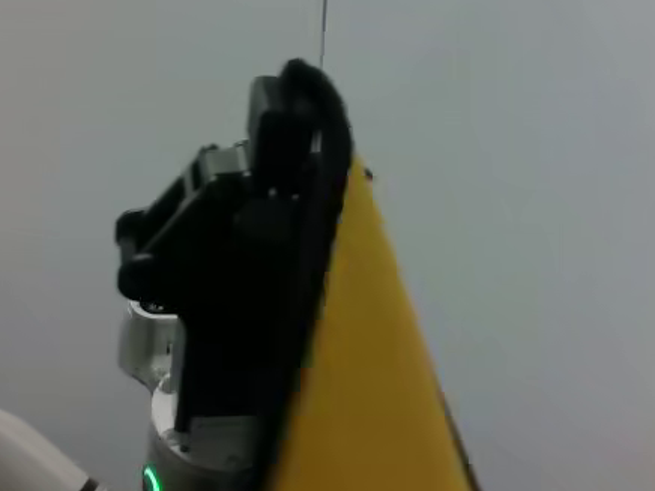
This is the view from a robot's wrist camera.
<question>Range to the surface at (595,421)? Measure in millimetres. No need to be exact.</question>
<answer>around 883 mm</answer>
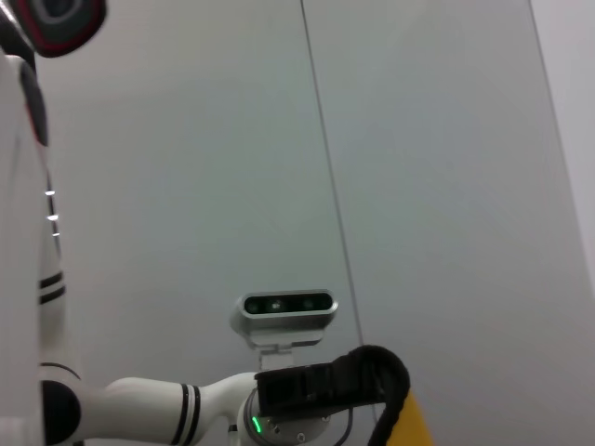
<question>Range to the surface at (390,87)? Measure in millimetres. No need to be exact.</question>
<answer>around 912 mm</answer>
